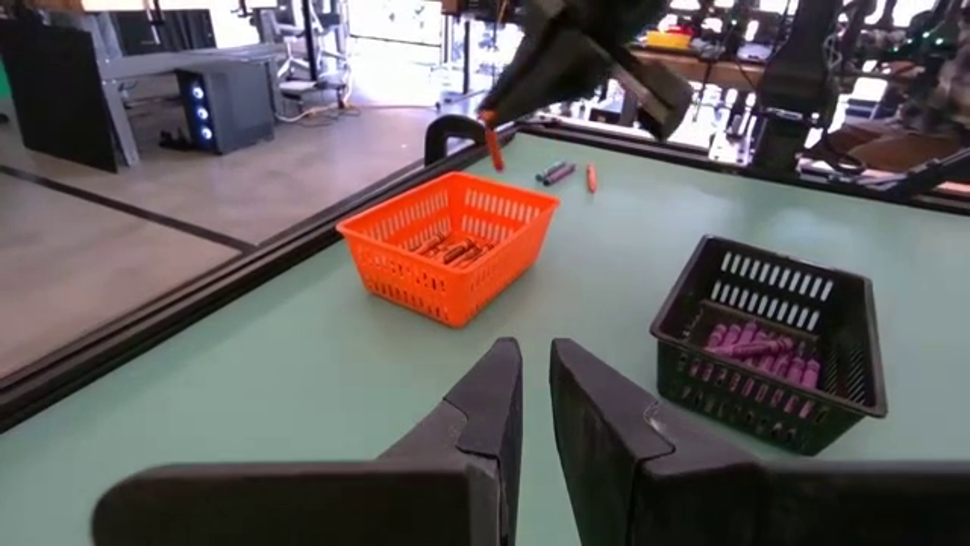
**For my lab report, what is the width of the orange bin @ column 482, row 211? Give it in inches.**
Roughly 6.7 inches

